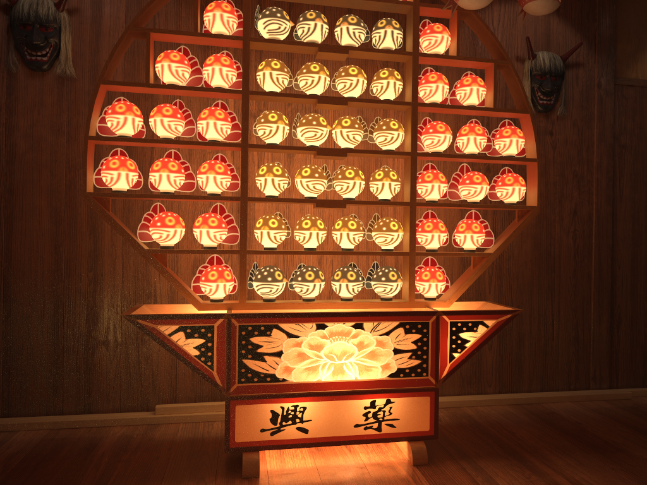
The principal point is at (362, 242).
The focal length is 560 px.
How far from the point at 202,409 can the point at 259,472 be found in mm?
763

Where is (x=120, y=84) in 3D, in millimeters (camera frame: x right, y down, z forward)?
(-955, -622, 2203)

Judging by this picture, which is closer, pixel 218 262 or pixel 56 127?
pixel 218 262

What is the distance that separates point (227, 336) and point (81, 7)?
1.84 m

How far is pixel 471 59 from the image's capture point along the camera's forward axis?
99.0 inches

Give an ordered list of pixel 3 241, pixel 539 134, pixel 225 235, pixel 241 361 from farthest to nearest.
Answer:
pixel 539 134, pixel 3 241, pixel 225 235, pixel 241 361

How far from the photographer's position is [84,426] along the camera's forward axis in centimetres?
265

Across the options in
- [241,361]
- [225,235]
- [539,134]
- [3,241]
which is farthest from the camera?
[539,134]

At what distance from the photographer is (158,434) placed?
2578 mm

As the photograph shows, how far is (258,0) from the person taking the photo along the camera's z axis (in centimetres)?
293

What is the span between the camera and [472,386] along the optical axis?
10.5 feet

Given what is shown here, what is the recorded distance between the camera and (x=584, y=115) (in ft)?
11.0

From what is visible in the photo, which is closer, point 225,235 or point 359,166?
point 225,235

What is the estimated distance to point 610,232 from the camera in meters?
3.37

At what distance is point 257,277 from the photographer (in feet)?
7.66

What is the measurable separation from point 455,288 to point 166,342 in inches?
49.4

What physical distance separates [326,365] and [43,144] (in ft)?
5.80

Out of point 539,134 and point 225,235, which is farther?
point 539,134

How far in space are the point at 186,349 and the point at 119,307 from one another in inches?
33.5

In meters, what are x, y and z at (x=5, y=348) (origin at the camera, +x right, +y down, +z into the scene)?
(-1.72, 0.51, 2.69)

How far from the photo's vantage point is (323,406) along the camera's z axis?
7.40 ft

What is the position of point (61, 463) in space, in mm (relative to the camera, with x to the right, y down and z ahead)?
(-1207, 885, 2239)

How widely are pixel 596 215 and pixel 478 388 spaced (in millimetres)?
1252
